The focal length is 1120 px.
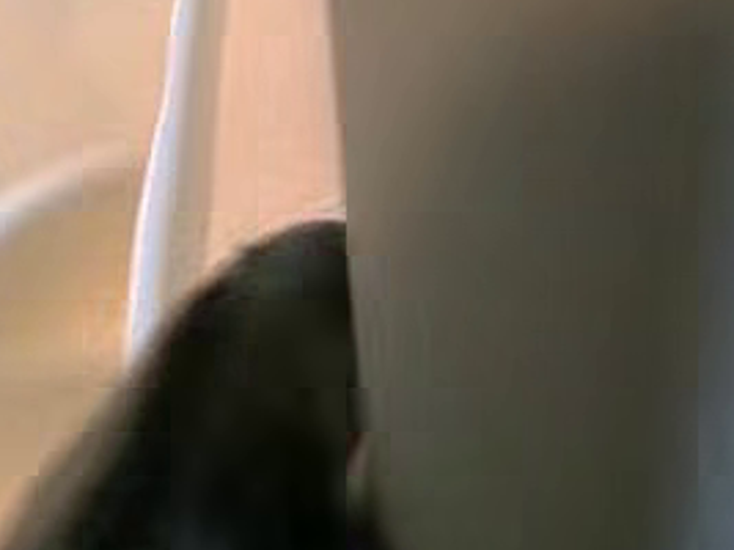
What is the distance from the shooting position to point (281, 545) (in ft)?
0.222

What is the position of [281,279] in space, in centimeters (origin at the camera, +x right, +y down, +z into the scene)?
(-0.6, 0.0, 7.8)

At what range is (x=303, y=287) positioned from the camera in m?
0.078

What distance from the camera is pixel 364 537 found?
0.237 ft

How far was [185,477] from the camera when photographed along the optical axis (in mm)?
65

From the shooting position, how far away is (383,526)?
71 millimetres

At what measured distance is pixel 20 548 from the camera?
65 mm

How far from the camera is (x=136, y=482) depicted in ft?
0.212

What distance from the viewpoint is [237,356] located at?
0.237 ft

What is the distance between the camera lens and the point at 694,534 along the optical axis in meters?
0.056
